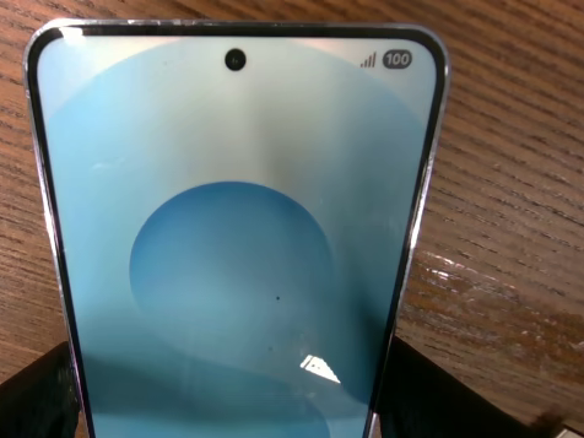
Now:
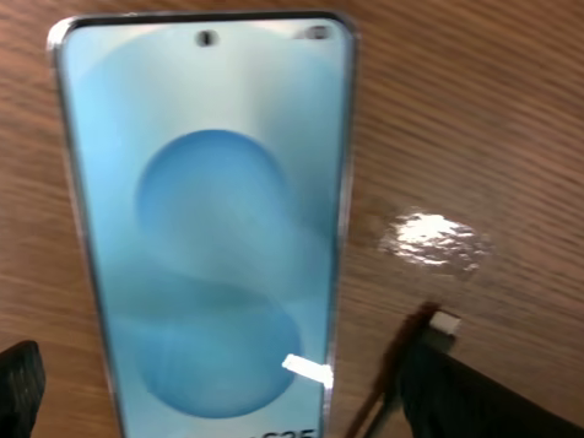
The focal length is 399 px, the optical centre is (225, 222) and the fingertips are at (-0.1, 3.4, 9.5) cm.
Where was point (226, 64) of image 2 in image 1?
[260, 96]
